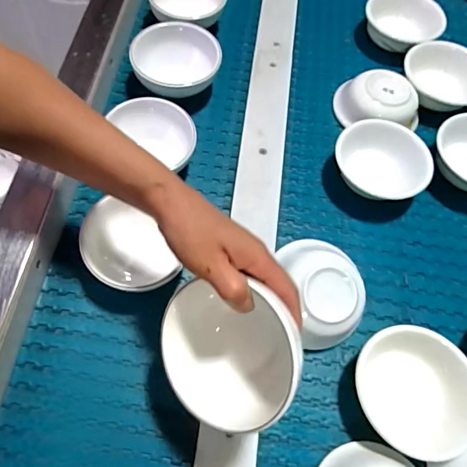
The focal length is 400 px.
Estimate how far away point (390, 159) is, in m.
0.47
